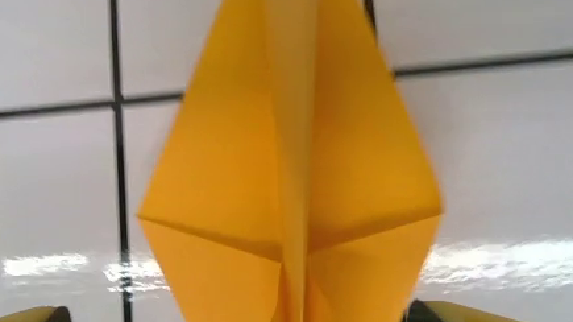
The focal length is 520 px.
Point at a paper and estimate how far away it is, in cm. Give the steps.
Pixel: (290, 211)
Endpoints: (161, 264), (423, 152)
Apparent span = sqrt((423 - 161)^2 + (264 - 152)^2) = 285 px
Physical span ≈ 10.4 cm
Distance from the camera = focal length * physical span / apparent span = 520 * 10.4 / 285 = 19.0 cm
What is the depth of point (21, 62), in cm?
21.5
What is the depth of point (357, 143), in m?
0.187
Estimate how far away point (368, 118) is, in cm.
18.7
